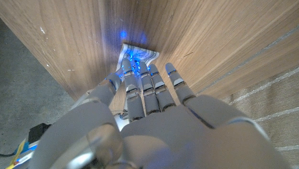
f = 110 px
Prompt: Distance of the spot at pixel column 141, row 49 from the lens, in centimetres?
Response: 18.9 cm

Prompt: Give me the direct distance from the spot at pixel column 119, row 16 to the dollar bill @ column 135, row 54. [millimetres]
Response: 64 mm

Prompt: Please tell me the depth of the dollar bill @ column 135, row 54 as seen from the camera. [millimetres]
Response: 193 mm

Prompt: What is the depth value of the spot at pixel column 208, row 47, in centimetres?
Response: 22.5 cm

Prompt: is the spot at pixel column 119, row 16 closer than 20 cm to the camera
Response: yep

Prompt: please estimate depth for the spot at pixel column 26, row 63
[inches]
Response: 25.6 in

